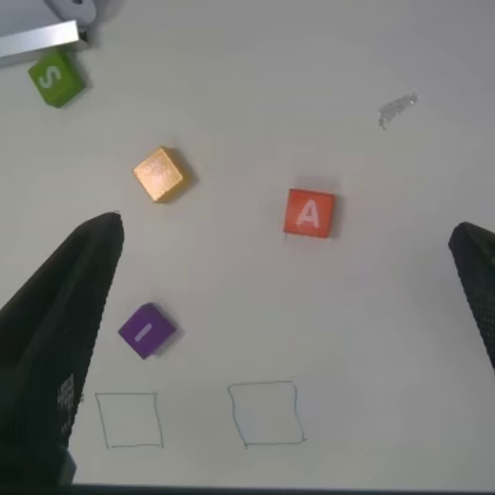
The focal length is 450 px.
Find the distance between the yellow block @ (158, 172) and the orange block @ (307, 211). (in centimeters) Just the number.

10.9

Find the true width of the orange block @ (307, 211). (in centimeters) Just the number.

3.1

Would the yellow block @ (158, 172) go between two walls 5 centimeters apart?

Yep

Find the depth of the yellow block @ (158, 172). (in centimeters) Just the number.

31.8

